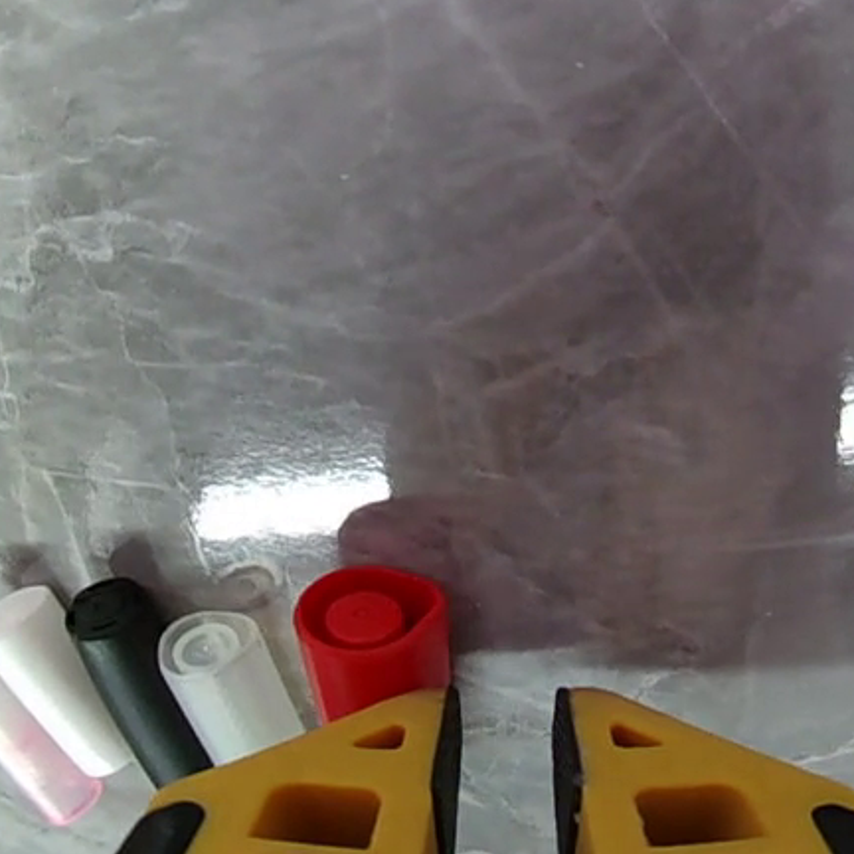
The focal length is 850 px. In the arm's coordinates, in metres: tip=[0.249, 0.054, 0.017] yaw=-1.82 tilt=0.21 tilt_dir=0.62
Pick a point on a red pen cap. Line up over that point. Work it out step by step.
Red pen cap: pixel (368, 623)
Where the gripper would land: (535, 657)
Error right in the image ≈ -0.018 m
Error up in the image ≈ 0.012 m
Image right, in the arm's axes = (cos(yaw), sin(yaw)) = (cos(-1.82), sin(-1.82)) = (-0.247, -0.969)
Image up, in the arm's axes = (-sin(yaw), cos(yaw)) = (0.969, -0.247)
Move = error right × image right + error up × image up = -0.018 × (-0.247, -0.969) + 0.012 × (0.969, -0.247) = (0.016, 0.014) m
New position = tip + move = (0.249, 0.054) + (0.016, 0.014) = (0.265, 0.068) m
Length of the move = √(0.016² + 0.014²) = 0.021 m
Lined up before the move (within 0.02 m)? 0.021 ≥ 0.02, so no
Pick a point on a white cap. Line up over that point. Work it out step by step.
White cap: pixel (214, 657)
Where the gripper would land: (535, 657)
Error right in the image ≈ -0.041 m
Error up in the image ≈ 0.000 m
Image right, in the arm's axes = (cos(yaw), sin(yaw)) = (cos(-1.82), sin(-1.82)) = (-0.247, -0.969)
Image up, in the arm's axes = (-sin(yaw), cos(yaw)) = (0.969, -0.247)
Move = error right × image right + error up × image up = -0.041 × (-0.247, -0.969) + 0.000 × (0.969, -0.247) = (0.010, 0.040) m
New position = tip + move = (0.249, 0.054) + (0.010, 0.040) = (0.259, 0.094) m
Length of the move = √(0.010² + 0.040²) = 0.041 m
Lined up before the move (within 0.02 m)? 0.041 ≥ 0.02, so no
